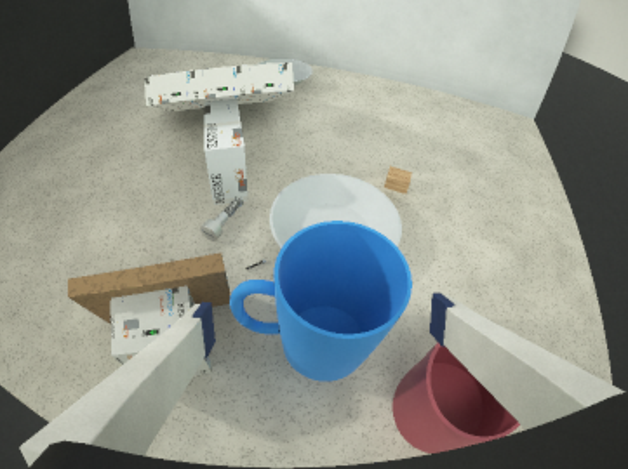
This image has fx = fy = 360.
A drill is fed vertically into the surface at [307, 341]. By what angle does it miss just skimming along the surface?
2°
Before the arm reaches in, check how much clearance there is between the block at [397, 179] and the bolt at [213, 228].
178 mm
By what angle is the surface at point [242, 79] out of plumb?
33°
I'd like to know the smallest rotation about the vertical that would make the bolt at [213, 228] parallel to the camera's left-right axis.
62°
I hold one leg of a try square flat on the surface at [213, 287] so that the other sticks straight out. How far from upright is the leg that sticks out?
77°
